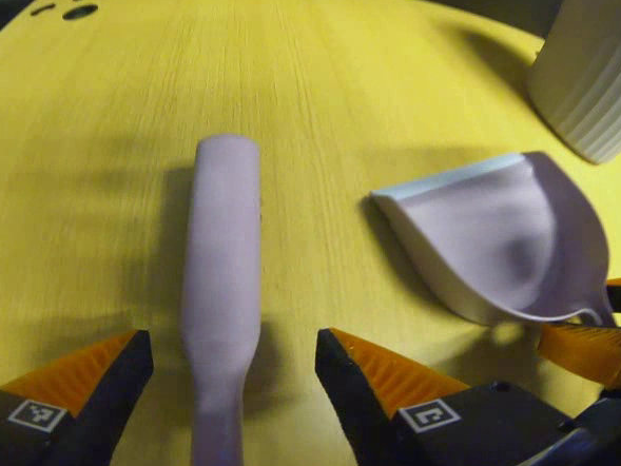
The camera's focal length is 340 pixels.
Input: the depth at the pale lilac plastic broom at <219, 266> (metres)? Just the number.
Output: 0.144
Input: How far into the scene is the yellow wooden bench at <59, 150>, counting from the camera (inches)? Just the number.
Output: 8.0
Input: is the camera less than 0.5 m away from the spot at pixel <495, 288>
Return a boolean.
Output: True
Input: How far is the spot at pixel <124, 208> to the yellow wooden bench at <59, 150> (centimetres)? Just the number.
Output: 9.1
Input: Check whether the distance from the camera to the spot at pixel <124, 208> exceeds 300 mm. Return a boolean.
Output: False
